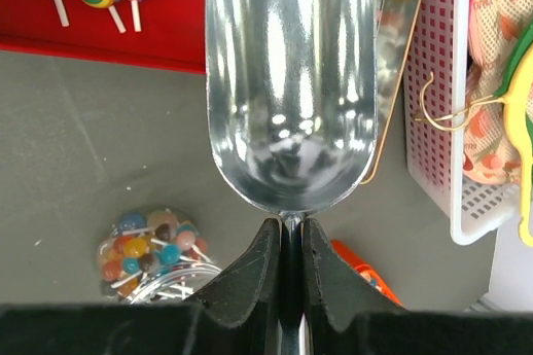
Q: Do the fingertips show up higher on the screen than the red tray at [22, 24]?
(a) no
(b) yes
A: (a)
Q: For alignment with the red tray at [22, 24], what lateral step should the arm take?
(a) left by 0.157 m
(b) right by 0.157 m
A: (a)
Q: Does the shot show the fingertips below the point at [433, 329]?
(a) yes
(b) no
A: (b)
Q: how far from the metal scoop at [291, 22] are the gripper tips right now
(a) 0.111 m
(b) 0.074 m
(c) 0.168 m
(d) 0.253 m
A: (b)
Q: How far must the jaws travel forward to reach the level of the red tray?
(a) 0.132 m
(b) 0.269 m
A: (a)
